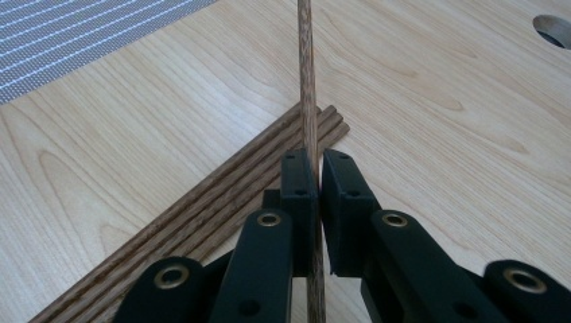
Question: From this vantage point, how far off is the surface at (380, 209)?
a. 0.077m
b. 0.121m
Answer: a.

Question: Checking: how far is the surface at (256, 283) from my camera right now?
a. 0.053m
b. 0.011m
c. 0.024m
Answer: a.

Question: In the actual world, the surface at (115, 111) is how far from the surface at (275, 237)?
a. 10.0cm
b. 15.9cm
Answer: b.

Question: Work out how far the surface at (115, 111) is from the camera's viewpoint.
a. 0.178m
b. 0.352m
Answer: a.

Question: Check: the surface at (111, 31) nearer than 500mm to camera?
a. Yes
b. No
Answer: a.

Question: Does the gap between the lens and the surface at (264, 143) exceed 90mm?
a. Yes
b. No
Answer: a.

